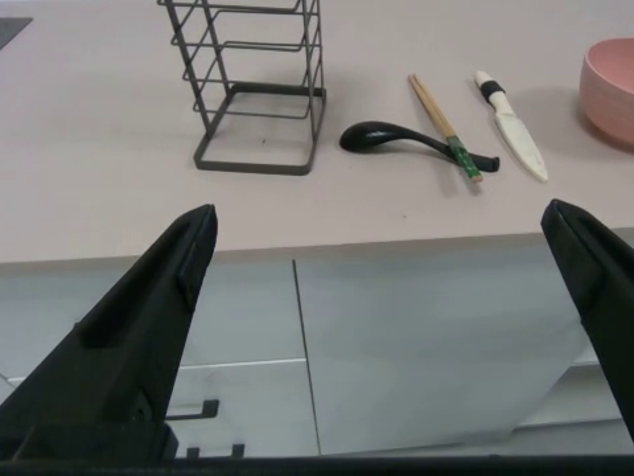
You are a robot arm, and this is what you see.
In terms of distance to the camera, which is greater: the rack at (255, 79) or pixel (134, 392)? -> The rack at (255, 79) is further.
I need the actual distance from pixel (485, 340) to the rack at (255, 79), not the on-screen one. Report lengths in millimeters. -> roughly 437 mm
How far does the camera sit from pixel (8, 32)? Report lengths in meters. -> Approximately 0.706 m.
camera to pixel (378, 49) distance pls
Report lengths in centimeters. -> Somewhere near 62.6 cm.
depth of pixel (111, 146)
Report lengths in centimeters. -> 47.6 cm from the camera.
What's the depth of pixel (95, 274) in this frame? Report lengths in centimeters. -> Around 39.6 cm.
